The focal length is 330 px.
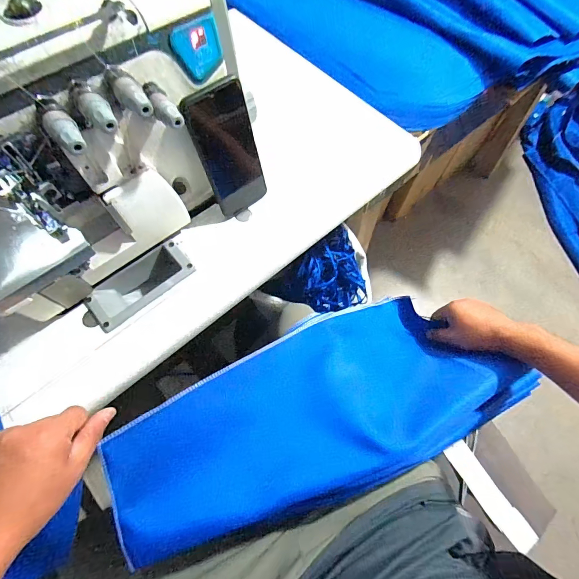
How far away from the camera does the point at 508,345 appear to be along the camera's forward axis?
0.442m

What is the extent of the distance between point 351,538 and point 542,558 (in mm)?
913

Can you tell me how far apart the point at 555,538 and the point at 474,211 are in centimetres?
106.7

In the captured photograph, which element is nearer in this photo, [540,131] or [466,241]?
[466,241]

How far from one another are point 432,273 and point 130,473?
45.80 inches

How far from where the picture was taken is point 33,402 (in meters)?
0.385

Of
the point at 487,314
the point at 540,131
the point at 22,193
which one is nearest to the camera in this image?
the point at 22,193

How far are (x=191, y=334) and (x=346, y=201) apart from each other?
32.4 centimetres

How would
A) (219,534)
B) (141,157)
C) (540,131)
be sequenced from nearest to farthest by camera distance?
1. (141,157)
2. (219,534)
3. (540,131)

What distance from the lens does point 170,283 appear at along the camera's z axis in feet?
1.416

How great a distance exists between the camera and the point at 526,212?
1.320 metres

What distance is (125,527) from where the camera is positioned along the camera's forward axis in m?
0.366

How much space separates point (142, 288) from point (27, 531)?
29.3 cm

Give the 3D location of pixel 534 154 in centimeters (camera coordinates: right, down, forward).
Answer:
(105.7, -58.4, 141.7)

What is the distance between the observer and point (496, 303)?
1198mm

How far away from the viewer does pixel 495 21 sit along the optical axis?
23.90 inches

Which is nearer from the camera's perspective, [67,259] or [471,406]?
[67,259]

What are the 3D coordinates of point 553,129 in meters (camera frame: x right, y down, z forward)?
(1.091, -0.663, 1.356)

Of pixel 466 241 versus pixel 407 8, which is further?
pixel 466 241

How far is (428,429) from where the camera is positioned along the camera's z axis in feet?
1.457

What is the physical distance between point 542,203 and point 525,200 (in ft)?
0.269

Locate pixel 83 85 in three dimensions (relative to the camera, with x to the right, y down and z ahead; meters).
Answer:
(-0.177, -0.175, 0.282)

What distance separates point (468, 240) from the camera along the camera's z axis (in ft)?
4.160
